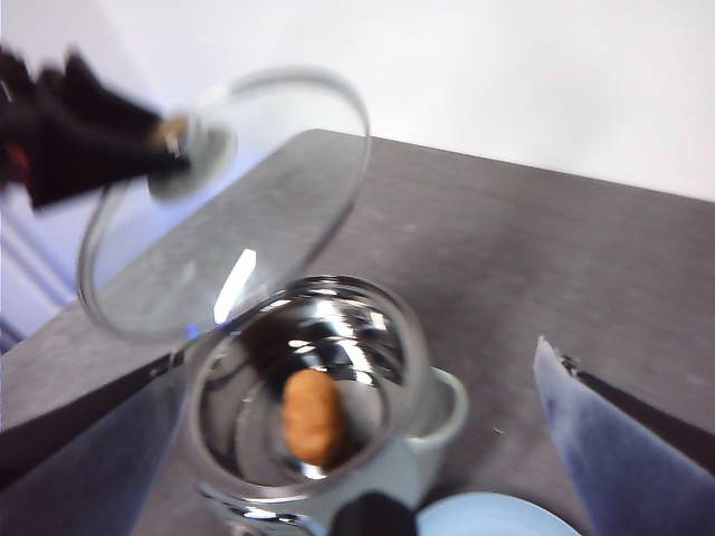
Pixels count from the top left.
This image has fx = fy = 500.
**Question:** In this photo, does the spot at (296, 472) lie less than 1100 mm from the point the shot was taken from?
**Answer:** Yep

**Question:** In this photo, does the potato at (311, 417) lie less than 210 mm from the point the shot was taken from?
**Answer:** Nope

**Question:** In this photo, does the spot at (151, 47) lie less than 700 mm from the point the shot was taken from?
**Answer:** Nope

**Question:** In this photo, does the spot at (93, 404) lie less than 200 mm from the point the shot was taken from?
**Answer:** Yep

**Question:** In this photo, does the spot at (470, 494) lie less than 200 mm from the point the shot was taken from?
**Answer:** Nope

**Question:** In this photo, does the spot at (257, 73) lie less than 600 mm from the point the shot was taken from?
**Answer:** Nope

